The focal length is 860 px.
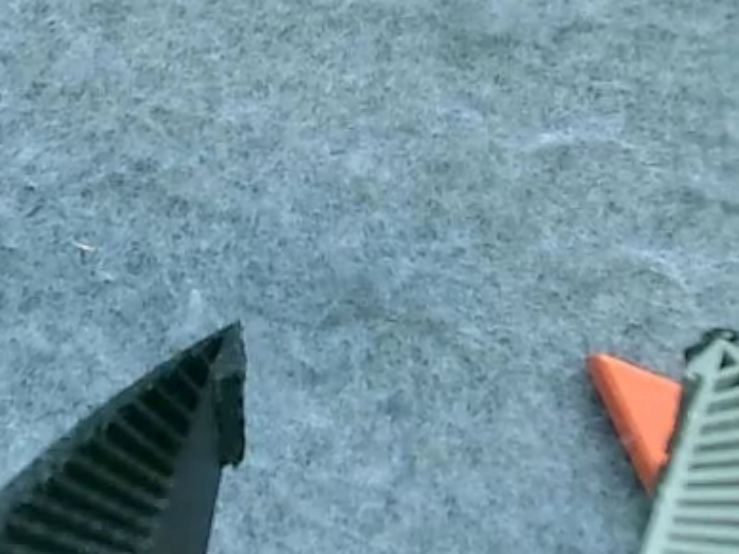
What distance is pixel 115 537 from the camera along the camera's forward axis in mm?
90

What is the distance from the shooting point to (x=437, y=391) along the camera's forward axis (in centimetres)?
16.7

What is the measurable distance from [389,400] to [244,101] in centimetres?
6.8

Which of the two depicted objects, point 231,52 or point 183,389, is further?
point 231,52

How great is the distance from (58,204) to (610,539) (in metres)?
0.124

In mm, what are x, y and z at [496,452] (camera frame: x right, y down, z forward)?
(23, 32, 165)

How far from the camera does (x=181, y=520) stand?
0.101 metres

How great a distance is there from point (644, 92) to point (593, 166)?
0.019 metres

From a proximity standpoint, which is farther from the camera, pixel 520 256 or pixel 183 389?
pixel 520 256

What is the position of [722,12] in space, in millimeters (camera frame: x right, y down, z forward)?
(72, -54, 180)

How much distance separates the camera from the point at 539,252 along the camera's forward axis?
171 millimetres

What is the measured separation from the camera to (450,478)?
0.164 meters

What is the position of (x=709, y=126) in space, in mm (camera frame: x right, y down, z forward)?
(67, -30, 176)

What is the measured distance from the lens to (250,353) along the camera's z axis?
16.7cm

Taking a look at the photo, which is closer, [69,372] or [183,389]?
[183,389]

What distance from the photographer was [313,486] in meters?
0.163

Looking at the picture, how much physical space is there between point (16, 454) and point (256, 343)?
5.1 centimetres

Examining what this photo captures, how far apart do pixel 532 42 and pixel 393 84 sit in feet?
0.098

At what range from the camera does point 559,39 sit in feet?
0.588

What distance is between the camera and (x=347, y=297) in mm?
170

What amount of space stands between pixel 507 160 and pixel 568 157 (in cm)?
1.2
